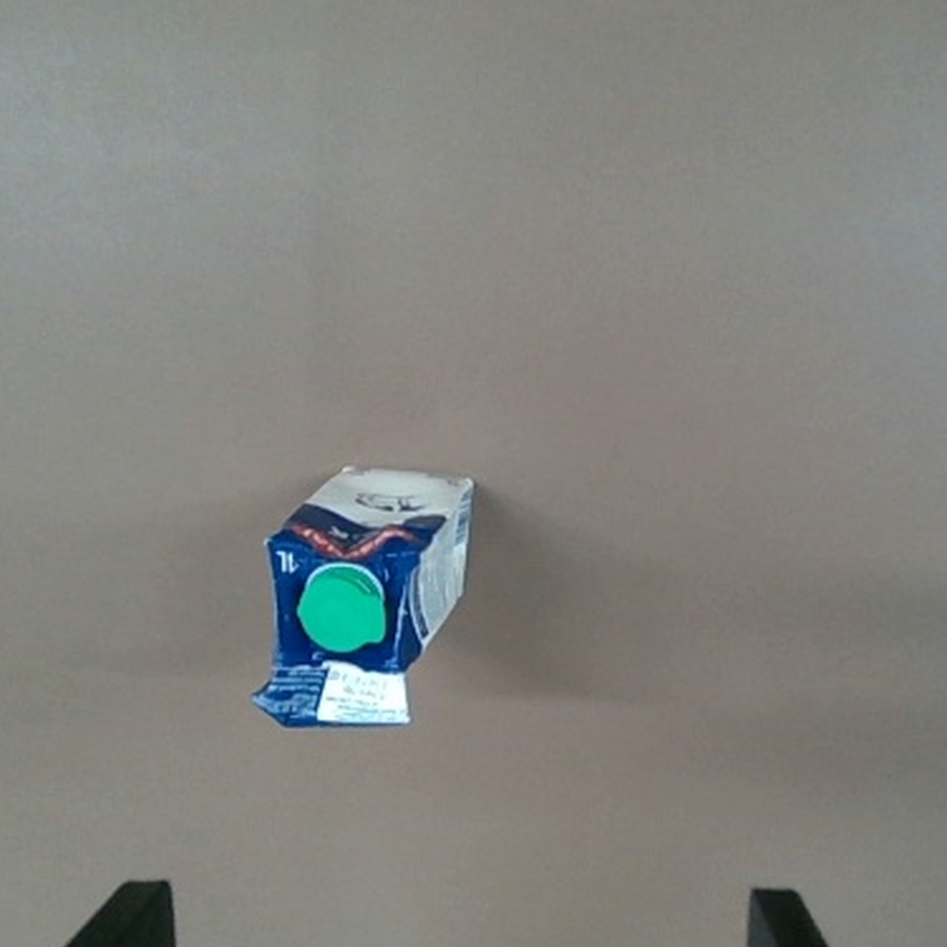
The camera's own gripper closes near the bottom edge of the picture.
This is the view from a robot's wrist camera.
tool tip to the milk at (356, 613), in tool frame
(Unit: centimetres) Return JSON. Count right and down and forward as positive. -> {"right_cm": -5.5, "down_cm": -1.5, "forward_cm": 21.0}
